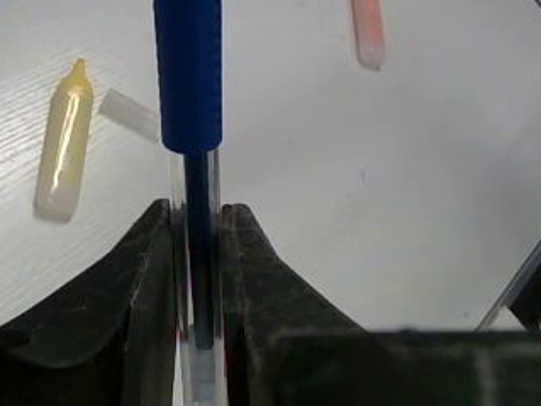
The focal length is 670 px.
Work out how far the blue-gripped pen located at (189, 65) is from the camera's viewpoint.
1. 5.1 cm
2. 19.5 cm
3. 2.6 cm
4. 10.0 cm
4. 10.0 cm

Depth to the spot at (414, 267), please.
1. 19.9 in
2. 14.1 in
1. 19.9 in

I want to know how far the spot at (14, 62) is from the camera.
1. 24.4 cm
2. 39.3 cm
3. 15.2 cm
2. 39.3 cm

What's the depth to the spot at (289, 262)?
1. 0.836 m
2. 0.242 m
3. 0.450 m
3. 0.450 m

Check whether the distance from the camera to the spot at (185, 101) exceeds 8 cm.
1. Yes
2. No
1. Yes

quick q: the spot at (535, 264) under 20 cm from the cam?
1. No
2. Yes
1. No

